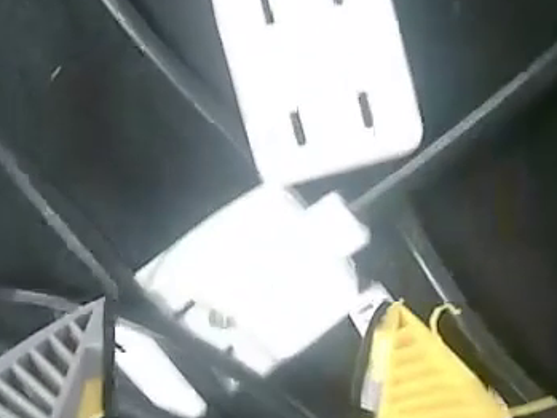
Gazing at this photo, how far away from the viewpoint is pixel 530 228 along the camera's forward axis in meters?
0.15

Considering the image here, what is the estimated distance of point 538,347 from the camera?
0.510ft

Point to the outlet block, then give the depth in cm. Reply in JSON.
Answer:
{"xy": [315, 18], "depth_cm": 14.1}

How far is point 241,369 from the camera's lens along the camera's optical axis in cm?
14.3

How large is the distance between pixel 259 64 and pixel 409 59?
0.093ft

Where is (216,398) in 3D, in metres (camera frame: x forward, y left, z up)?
(0.157, 0.013, -0.041)

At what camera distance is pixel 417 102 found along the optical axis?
0.14 metres

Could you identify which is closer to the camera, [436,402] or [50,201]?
[436,402]

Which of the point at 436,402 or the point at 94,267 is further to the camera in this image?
the point at 94,267

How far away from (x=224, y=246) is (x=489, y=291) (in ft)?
0.18

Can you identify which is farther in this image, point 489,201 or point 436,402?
point 489,201

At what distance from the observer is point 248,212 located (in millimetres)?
137

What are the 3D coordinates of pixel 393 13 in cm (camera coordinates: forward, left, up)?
(14.2, -2.1, 3.7)

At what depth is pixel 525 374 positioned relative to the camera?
157 millimetres

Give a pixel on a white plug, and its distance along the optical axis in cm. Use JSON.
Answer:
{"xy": [251, 265], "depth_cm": 13.8}

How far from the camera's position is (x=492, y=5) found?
0.14 meters

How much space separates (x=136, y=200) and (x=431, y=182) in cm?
6.0

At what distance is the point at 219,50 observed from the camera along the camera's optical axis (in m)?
0.15

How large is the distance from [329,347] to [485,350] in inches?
1.21
